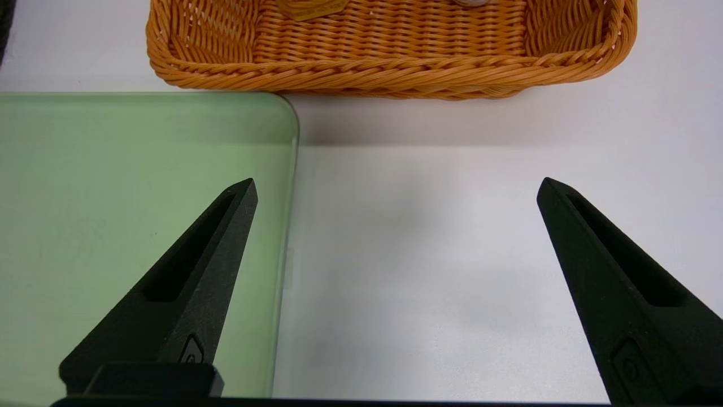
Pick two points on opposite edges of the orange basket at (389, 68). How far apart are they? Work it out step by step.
Physical size ≈ 28.8 cm
Opposite edges: (147, 50), (630, 50)
Size in pixels = 630 - 147 = 483 px
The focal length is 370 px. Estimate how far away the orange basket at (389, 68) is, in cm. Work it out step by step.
Distance = focal length × physical size / size in pixels = 370 × 28.8 / 483 = 22.1 cm
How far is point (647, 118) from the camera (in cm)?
27.5
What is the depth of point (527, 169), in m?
0.278
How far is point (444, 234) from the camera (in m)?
0.275
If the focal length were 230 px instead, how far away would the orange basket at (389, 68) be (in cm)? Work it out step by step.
Distance = focal length × physical size / size in pixels = 230 × 28.8 / 483 = 13.7 cm
